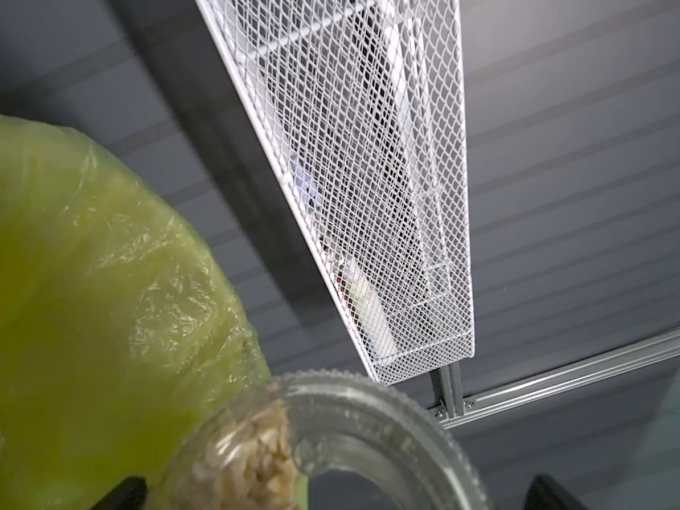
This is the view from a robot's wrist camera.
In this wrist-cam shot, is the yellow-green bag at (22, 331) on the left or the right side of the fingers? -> left
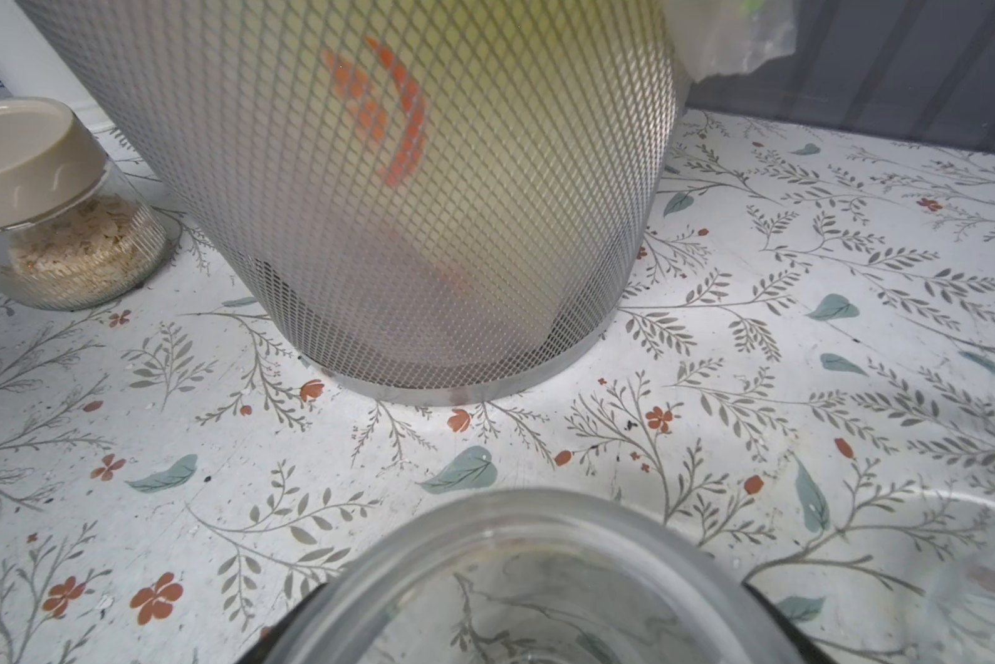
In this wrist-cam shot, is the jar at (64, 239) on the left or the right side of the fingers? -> left
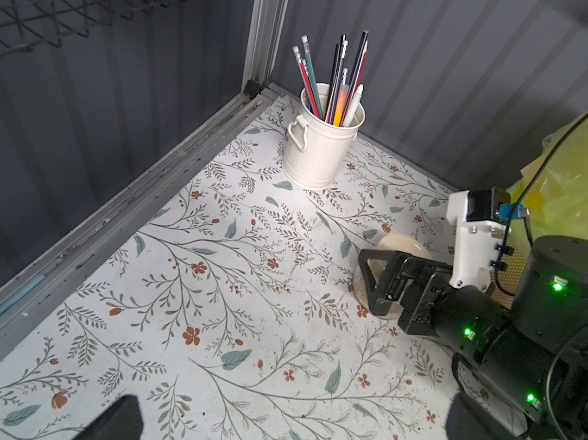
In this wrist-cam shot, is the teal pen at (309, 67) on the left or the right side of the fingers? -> right
